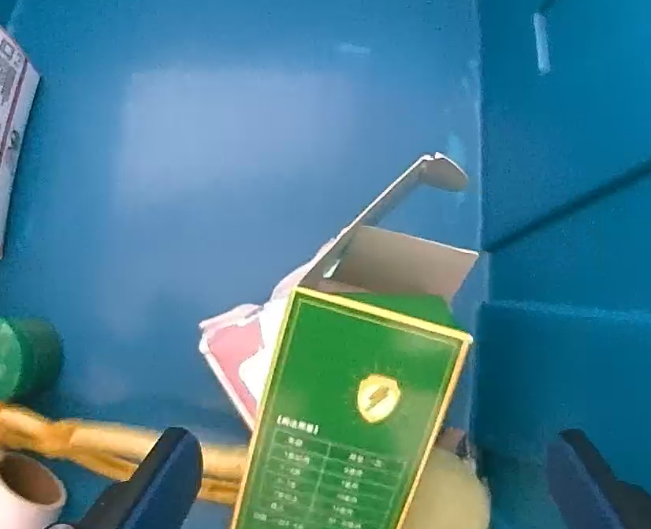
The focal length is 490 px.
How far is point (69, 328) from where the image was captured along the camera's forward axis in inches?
8.22

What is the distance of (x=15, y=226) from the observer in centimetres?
21.3

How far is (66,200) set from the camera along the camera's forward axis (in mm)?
215

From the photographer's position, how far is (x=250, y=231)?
0.21 meters

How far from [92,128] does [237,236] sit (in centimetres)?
9.8

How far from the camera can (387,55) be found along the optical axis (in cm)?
22.3

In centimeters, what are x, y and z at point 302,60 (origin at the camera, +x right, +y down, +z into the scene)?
(-1.3, -9.9, 22.2)

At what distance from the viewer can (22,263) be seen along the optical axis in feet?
0.69

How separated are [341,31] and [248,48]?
0.153 ft

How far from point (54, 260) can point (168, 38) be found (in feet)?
0.41

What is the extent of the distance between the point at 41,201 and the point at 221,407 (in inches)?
5.41

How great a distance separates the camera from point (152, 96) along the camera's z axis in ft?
0.72

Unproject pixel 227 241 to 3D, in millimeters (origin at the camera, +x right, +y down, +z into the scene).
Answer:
(-44, -10, 213)

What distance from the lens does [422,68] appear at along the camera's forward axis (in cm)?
22.2

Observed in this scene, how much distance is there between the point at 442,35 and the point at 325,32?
2.35 inches

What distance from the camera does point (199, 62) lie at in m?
0.22

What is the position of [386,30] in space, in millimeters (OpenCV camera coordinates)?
(28, -119, 224)

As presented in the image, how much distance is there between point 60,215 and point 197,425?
121 millimetres
